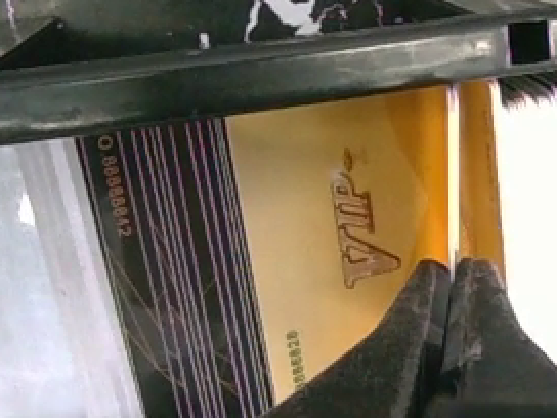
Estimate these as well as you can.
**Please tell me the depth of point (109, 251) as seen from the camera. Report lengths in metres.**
0.204 metres

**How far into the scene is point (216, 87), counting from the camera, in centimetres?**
13.8 centimetres

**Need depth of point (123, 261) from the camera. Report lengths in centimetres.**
20.5 centimetres

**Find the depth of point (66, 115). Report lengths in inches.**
5.4 inches

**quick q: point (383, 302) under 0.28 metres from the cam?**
Yep

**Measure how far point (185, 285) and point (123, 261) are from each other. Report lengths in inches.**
0.5 inches

